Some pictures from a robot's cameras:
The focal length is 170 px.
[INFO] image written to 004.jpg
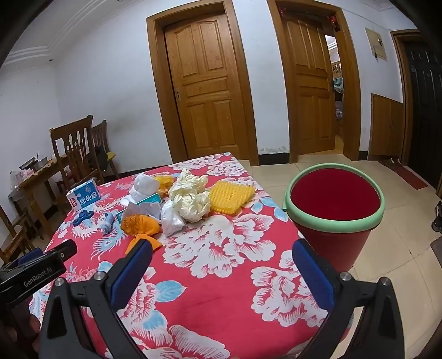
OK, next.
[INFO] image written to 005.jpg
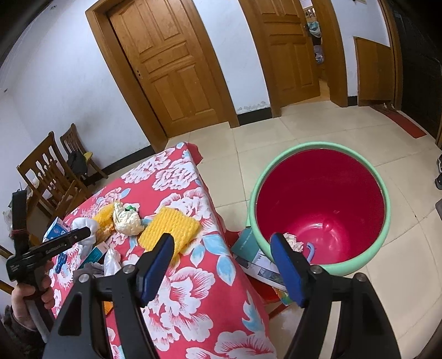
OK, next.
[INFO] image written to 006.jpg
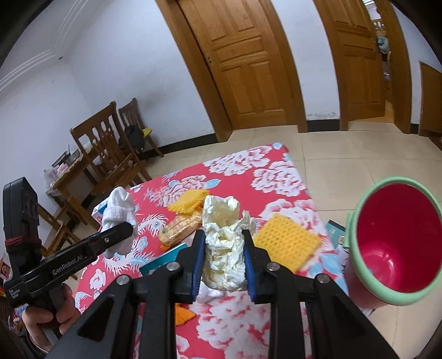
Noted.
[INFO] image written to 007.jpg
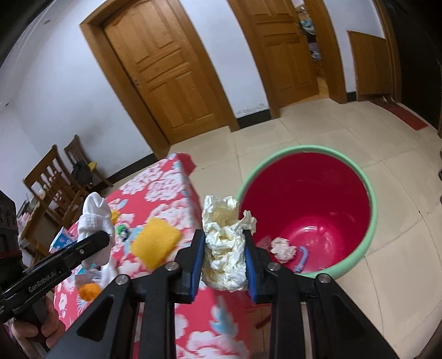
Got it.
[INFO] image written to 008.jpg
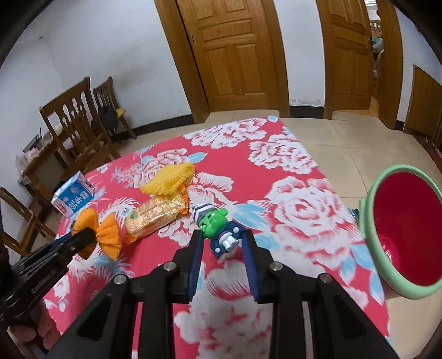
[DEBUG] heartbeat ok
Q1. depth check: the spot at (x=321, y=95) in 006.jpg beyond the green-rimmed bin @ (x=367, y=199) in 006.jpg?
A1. Yes

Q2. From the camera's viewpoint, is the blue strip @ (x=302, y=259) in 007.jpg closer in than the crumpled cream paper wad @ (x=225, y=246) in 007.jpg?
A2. No

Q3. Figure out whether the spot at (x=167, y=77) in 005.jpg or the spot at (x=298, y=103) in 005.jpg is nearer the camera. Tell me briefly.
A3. The spot at (x=167, y=77) in 005.jpg, by the look of it.

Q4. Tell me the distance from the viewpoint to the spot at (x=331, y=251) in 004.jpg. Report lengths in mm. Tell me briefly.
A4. Roughly 269 millimetres.

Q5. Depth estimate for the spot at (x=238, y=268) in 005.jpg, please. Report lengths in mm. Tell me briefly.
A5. Estimated at 186 millimetres.

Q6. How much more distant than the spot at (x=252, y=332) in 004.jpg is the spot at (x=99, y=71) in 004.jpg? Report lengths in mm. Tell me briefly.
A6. by 1250 millimetres

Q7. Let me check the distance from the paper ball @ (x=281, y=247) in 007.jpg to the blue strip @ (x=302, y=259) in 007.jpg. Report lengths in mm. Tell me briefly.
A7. About 67 millimetres, straight-line.

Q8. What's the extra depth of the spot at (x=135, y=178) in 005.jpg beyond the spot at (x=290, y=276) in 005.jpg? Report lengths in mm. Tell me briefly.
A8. The spot at (x=135, y=178) in 005.jpg sits 332 millimetres further back.

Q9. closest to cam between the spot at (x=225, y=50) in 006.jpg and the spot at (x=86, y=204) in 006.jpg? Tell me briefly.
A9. Should be the spot at (x=225, y=50) in 006.jpg.

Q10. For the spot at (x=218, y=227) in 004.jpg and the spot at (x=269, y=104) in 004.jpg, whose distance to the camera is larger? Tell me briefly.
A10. The spot at (x=269, y=104) in 004.jpg is further away.

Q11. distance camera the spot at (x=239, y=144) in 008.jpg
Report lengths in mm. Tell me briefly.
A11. Somewhere near 297 millimetres.

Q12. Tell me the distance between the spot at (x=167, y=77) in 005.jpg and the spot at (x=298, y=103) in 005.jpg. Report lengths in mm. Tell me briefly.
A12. approx 1509 millimetres

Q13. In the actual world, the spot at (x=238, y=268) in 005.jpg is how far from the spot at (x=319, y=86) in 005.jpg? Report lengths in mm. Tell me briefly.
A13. 2397 millimetres or so.

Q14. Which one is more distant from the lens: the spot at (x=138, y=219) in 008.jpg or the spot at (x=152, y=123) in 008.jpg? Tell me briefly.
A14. That would be the spot at (x=152, y=123) in 008.jpg.

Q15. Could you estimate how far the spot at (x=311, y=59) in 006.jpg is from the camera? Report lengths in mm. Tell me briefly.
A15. I'd estimate 945 millimetres.

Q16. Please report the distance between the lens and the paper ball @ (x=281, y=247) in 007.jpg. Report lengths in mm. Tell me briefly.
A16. 401 millimetres, roughly.

